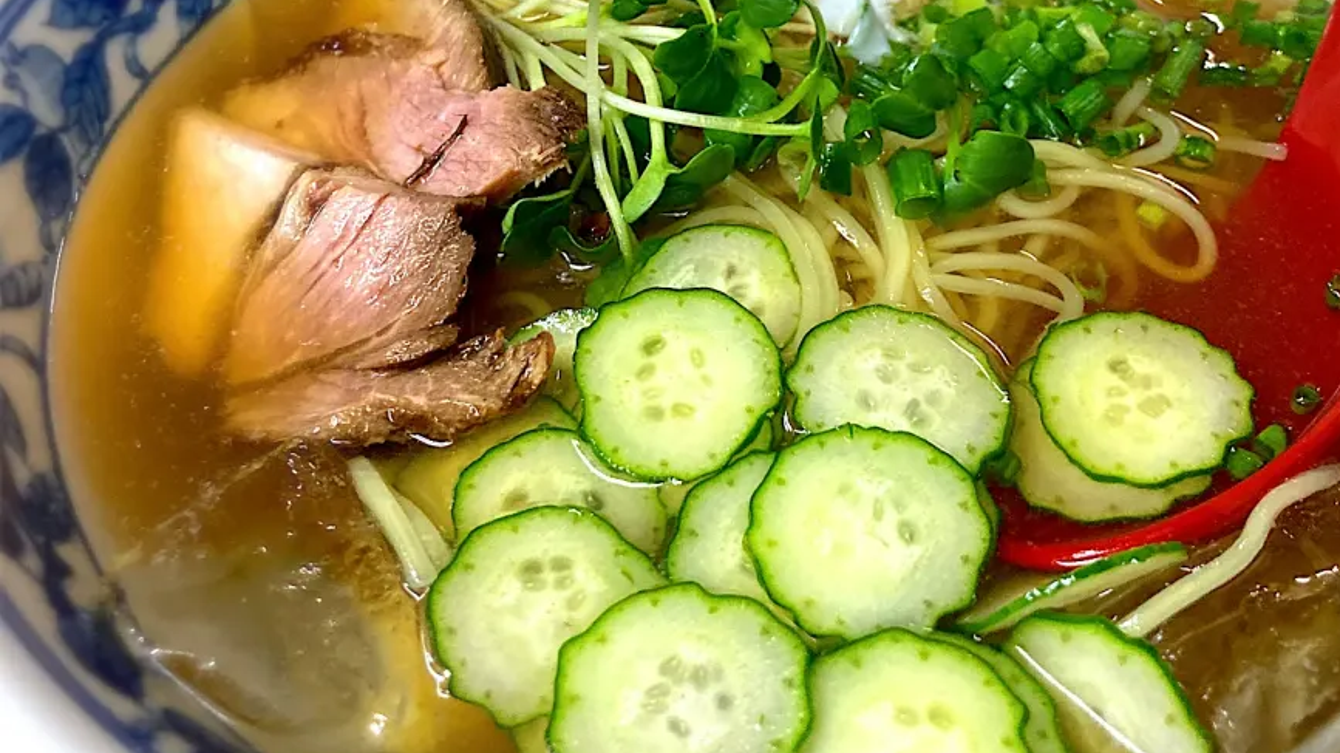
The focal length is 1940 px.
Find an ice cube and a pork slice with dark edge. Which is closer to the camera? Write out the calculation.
Ice cube: at (1289, 626), depth ≈ 25.3 cm
Pork slice with dark edge: at (410, 118), depth ≈ 29.4 cm
Depths: 25.3 < 29.4
Closer to the camera: ice cube
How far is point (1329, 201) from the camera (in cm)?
29.5
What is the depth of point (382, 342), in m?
0.272
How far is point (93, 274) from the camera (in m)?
0.273
